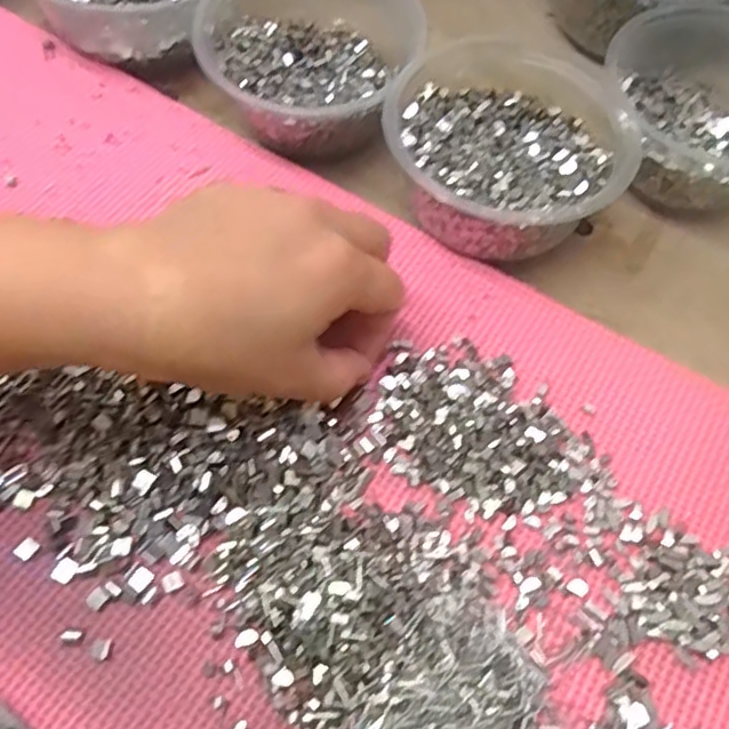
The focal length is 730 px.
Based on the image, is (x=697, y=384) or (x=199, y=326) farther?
(x=697, y=384)

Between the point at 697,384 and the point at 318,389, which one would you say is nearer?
the point at 318,389

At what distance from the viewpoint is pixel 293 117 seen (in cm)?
35.3

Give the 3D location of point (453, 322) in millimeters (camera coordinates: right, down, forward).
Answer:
(41, -19, 339)

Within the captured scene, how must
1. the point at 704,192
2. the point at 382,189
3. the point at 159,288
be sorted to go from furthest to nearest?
the point at 382,189, the point at 704,192, the point at 159,288

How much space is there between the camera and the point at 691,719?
26.3cm

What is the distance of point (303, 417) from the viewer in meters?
0.299

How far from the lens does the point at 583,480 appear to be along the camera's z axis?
30.1 centimetres

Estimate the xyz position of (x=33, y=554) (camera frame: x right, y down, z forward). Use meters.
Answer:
(-0.126, 0.072, 0.277)

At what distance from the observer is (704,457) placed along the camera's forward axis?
311mm

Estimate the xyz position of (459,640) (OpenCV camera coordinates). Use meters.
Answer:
(0.035, 0.101, 0.268)

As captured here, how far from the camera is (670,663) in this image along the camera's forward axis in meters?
0.271

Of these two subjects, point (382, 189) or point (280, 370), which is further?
point (382, 189)

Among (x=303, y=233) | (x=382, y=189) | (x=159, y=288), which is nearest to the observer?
(x=159, y=288)

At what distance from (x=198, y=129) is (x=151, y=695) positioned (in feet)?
0.912

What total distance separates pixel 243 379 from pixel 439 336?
4.32 inches

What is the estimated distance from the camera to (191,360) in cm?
24.0

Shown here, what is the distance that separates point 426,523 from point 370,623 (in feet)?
0.153

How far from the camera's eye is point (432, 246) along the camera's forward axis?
358 millimetres

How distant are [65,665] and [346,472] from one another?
0.124 metres

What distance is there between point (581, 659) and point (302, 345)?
0.156 metres

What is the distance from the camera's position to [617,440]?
314mm

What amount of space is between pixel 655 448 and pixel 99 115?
1.064 feet
